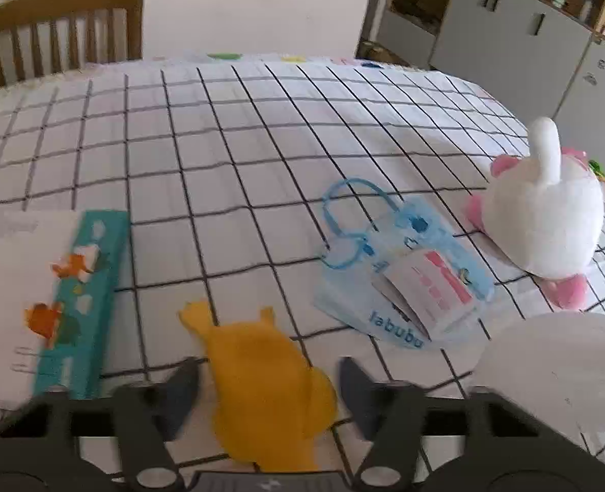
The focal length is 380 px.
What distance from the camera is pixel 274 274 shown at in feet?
0.688

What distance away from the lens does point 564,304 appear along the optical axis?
23.0 centimetres

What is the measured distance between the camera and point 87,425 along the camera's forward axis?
71 millimetres

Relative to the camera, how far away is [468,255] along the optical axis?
233mm

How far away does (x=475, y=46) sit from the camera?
1.916 m

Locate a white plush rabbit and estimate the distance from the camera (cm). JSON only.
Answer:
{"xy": [548, 215], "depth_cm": 20.9}

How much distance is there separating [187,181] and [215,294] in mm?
93

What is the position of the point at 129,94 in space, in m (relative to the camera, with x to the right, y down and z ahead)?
(-0.158, -0.145, 0.312)

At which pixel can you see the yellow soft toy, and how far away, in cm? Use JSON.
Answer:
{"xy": [268, 383], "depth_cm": 12.2}

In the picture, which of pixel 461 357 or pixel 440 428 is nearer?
pixel 440 428

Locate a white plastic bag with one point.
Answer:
(579,373)

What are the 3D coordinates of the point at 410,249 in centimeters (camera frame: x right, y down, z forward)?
(6.7, 0.2, 23.1)

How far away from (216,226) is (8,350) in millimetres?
137

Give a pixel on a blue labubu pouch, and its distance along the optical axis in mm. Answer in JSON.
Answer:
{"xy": [406, 276], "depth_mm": 212}

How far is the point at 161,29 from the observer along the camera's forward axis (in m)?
0.885

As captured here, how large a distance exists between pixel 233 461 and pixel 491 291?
0.601ft

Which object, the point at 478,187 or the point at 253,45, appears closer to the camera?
the point at 478,187

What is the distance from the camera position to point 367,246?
0.753ft

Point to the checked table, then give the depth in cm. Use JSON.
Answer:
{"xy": [222, 149], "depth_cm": 27.6}

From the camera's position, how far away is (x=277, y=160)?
279 mm

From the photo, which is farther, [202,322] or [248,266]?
[248,266]

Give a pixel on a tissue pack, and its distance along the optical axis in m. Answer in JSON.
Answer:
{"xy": [44, 302], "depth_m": 0.145}

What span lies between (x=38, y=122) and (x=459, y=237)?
36.3 cm
